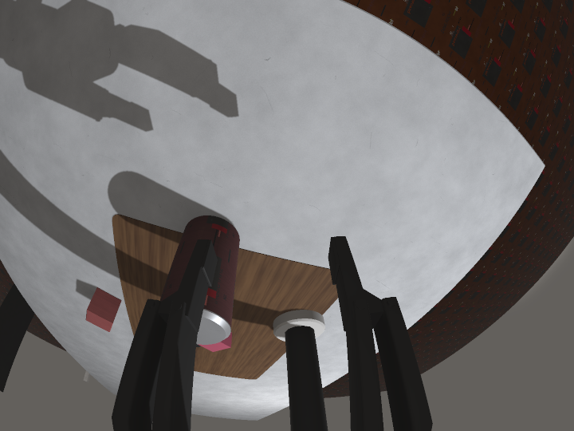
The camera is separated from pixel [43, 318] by 0.439 m.
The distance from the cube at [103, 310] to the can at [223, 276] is 0.299 m.
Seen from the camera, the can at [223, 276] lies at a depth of 0.208 m.
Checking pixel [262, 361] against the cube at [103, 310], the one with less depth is the cube at [103, 310].
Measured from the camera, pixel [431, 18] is 0.721 m away.
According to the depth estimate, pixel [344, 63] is 0.180 m from the camera.
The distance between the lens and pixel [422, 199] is 0.270 m.
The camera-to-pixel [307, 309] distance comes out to 0.385 m.
